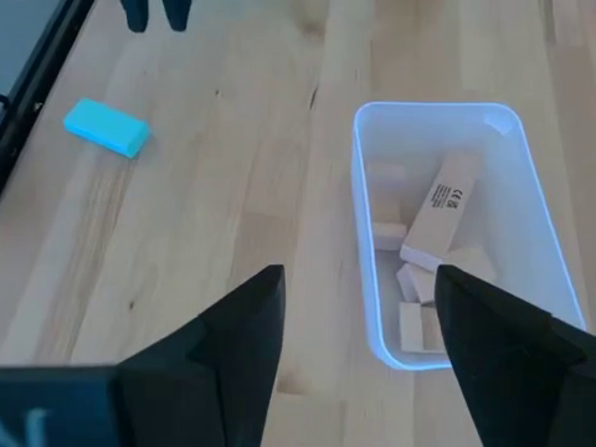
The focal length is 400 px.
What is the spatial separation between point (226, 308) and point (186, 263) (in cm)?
23.8

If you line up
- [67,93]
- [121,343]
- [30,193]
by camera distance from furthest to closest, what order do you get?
[67,93], [30,193], [121,343]

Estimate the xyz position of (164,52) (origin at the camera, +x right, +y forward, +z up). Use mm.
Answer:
(-130, 397, 168)

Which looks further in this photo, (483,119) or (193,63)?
(193,63)

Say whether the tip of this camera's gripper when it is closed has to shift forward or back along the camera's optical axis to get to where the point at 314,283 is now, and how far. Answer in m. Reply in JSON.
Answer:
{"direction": "forward", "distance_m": 0.195}

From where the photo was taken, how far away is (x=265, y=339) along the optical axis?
85 mm

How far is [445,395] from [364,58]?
1.041 feet

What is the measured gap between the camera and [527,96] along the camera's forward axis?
1.265ft

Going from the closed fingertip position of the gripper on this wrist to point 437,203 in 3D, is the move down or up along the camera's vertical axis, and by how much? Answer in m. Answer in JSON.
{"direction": "up", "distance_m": 0.034}

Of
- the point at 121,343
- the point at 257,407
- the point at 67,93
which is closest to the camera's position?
the point at 257,407

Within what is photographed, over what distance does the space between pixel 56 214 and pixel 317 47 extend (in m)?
0.283

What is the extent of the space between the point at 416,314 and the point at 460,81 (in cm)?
25.4

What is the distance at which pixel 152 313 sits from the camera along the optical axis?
0.960 ft

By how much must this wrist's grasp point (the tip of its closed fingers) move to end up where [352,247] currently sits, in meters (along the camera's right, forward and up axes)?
(0.026, 0.208, -0.001)

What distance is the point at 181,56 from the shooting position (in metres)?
0.395

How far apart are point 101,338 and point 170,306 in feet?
0.165

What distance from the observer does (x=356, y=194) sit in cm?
31.0

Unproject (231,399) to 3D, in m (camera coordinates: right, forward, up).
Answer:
(-0.011, 0.065, -0.028)

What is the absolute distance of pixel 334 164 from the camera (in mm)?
346

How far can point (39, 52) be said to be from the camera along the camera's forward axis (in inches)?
15.02

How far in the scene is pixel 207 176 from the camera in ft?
1.113

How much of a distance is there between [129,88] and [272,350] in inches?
14.05

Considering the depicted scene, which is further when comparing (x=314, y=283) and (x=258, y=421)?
(x=314, y=283)

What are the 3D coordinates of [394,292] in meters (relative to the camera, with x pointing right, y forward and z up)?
(0.073, 0.297, -0.052)

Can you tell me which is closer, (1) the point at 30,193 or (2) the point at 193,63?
(1) the point at 30,193

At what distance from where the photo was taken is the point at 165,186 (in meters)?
0.335

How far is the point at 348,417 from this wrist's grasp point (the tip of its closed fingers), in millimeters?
194
